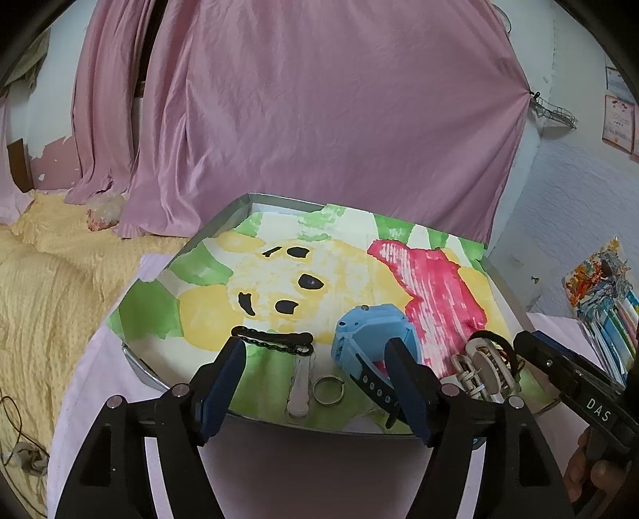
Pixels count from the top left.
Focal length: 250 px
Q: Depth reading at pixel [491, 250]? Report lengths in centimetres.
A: 117.9
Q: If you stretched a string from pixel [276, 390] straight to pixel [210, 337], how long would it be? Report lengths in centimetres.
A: 5.8
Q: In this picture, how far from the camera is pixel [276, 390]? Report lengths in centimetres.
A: 13.9
